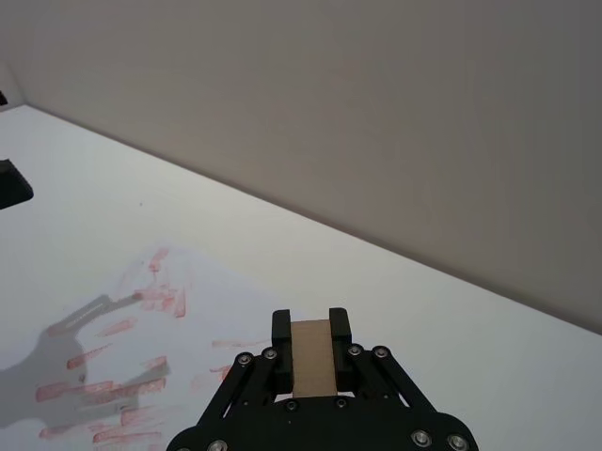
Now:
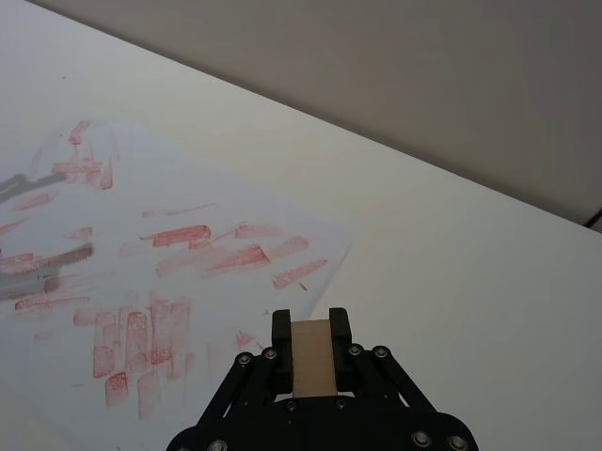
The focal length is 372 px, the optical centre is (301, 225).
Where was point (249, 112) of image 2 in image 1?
[308, 242]
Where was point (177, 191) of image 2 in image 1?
[245, 321]
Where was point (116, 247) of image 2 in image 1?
[188, 378]
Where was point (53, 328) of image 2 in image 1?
out of view
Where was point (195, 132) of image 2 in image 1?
[259, 262]
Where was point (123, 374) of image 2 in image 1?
out of view
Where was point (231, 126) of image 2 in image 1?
[292, 256]
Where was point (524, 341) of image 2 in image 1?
out of view
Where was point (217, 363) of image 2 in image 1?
out of view
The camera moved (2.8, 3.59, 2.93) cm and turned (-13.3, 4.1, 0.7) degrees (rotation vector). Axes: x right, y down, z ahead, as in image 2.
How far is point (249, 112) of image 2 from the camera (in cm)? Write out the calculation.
Same point in image 1: (308, 242)
Lens distortion: small
With the camera's turn undone = (308, 242) rotated by (13.3, -4.1, -0.7) degrees = (281, 155)
Parallax in y = 155 - 112 = 43 px
Pixels from centre = 155 - 225 = -70 px
Depth = (focal length * move down - pixels from centre * move ahead) / parallax = (372 * 3.59 - (-70) * 2.93) / 43 = (1335.48 - (-205.1)) / 43 = 1540.58 / 43 = 35.8 cm
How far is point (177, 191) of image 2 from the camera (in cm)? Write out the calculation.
Same point in image 1: (245, 321)
Lens distortion: small
With the camera's turn undone = (245, 321) rotated by (13.3, -4.1, -0.7) degrees = (220, 234)
Parallax in x = 220 - 177 = 43 px
Pixels from centre = 220 - 301 = -81 px
Depth = (focal length * move right - pixels from centre * move ahead) / parallax = (372 * 2.8 - (-81) * 2.93) / 43 = (1041.6 - (-237.33)) / 43 = 1278.93 / 43 = 29.7 cm
